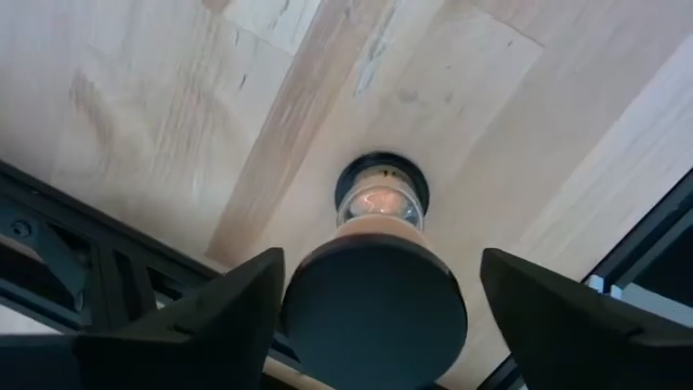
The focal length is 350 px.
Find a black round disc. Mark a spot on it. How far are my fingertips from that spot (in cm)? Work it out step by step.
Where the fingertips would meet: at (381, 260), depth ≈ 11.0 cm
Black round disc: at (374, 313), depth ≈ 8.2 cm
Ahead = object depth - fingertip depth = 8.2 - 11.0 = -2.8 cm
Right of the fingertips ≈ -0.4 cm
Down from the fingertips ≈ 0.8 cm
Straight-line distance = √(ahead² + right² + down²) = √((-2.8)² + (-0.4)² + 0.8²) = 2.9 cm
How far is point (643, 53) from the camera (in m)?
0.14
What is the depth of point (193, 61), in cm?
16.5
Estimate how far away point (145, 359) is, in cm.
4.6
